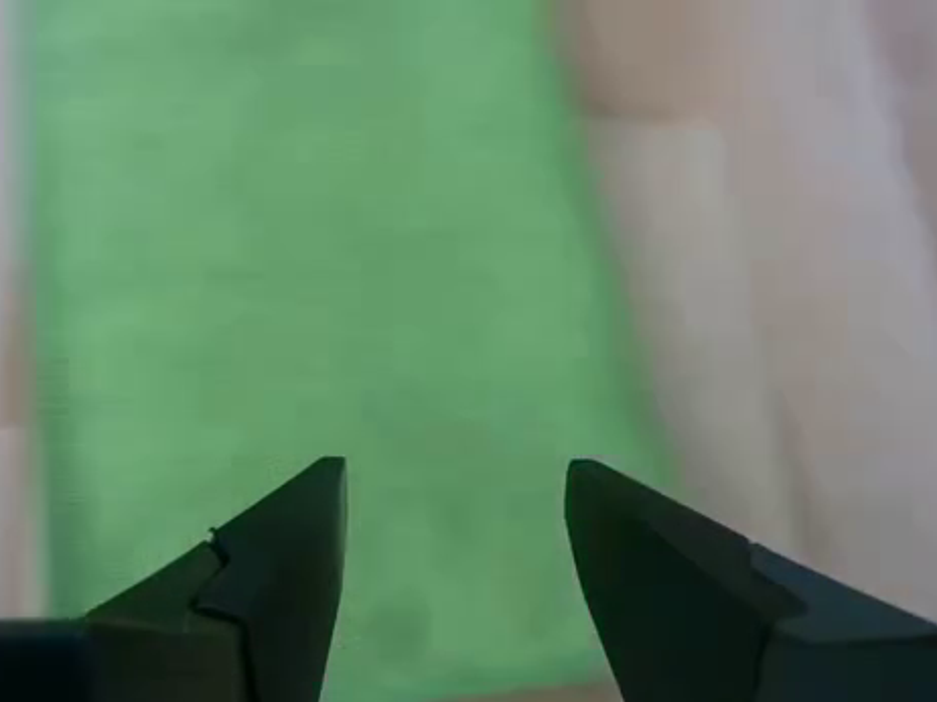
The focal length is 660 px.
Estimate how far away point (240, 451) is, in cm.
16.3
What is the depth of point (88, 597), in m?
0.156
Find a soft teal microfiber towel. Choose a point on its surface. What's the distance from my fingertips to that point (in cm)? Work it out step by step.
Where the fingertips would meet: pixel (460, 486), depth ≈ 11.0 cm
Soft teal microfiber towel: pixel (327, 291), depth ≈ 17.2 cm
Forward = object depth - fingertip depth = 17.2 - 11.0 = 6.2 cm
Right of the fingertips ≈ -2.9 cm
Down from the fingertips ≈ -4.0 cm
Straight-line distance = √(forward² + right² + down²) = √(6.2² + (-2.9)² + (-4.0)²) = 7.9 cm
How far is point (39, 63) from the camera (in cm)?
19.5
